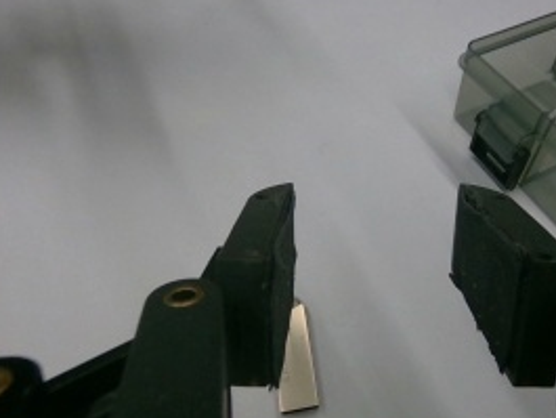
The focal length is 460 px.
[request] Guess how far point <324, 351> is from the lens. (in inches) Number only.
[reply] 6.2
[request] Quick one: depth of point <108, 26>? (in inches) Number only.
[reply] 11.2
[request] depth of point <238, 299>
(in inches) Number only.
[reply] 2.5
[request] Compute the depth of point <164, 5> in camera coordinates. (in inches) Number only.
[reply] 11.5
